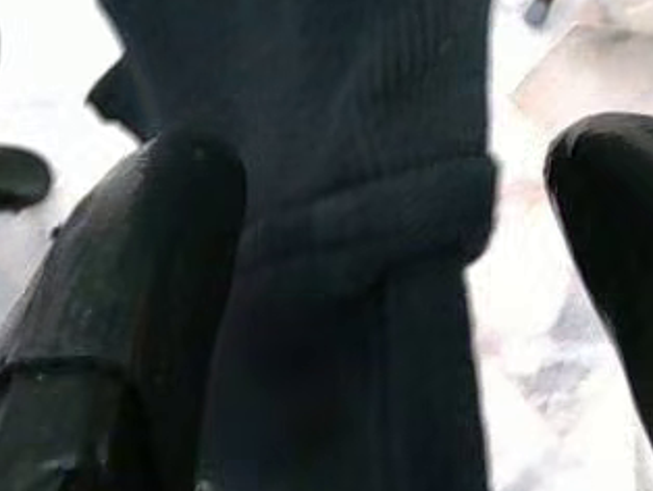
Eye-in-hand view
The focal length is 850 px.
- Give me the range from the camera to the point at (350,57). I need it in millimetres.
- around 100 mm
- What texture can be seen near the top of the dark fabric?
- It has faint ribbed lines or creases running across it.
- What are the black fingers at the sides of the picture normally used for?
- They are used for gripping and picking up objects.
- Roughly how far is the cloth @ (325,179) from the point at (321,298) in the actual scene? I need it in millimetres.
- around 14 mm
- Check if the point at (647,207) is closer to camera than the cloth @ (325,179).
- yes
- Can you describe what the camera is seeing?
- A dark piece of fabric, which looks like part of a garment, fills the middle of the view. Black gripper fingers reach in from the left and right sides. The background is very bright and washed out, with pale patches of white, grey and pink.
